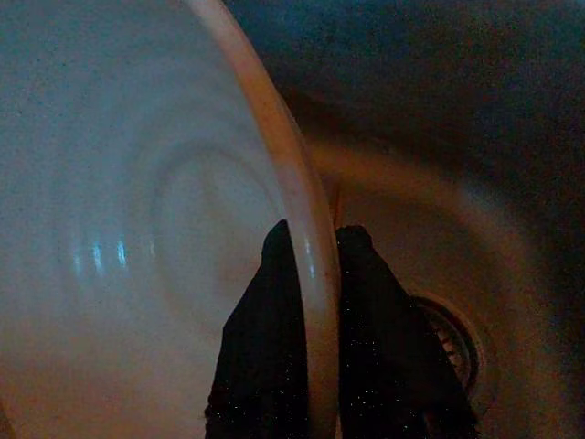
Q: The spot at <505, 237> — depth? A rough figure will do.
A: Its depth is about 29 cm.
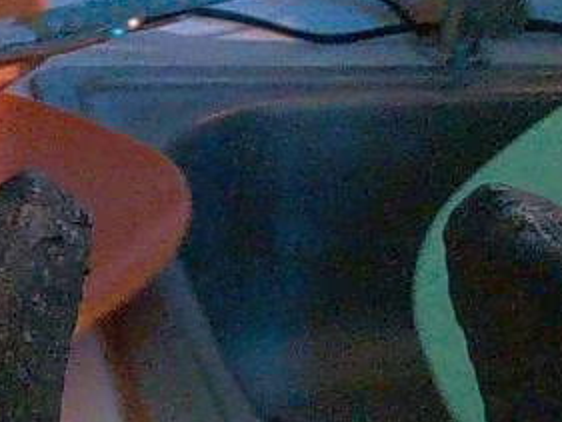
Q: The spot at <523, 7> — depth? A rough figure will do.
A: Its depth is about 44 cm.
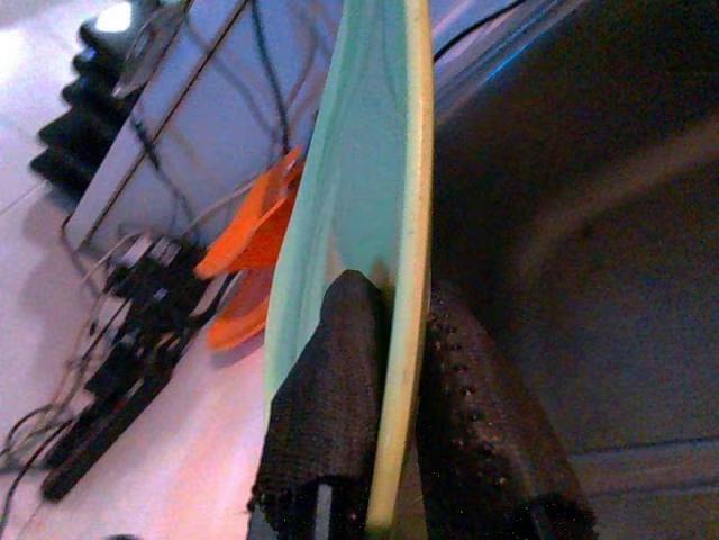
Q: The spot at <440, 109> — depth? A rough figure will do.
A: Its depth is about 41 cm.
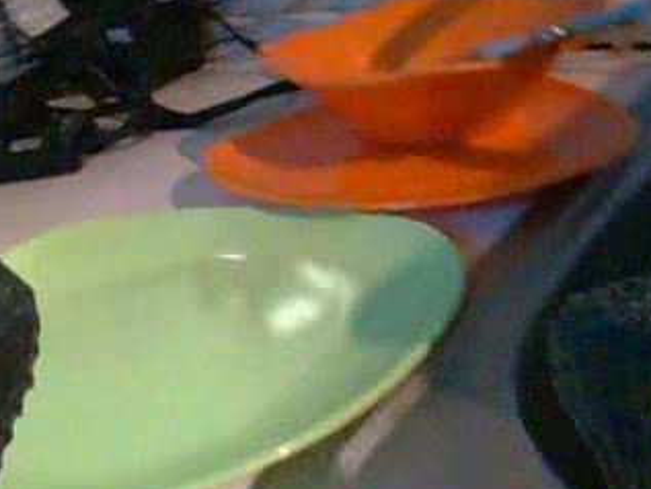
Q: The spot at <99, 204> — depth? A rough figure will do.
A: Its depth is about 50 cm.
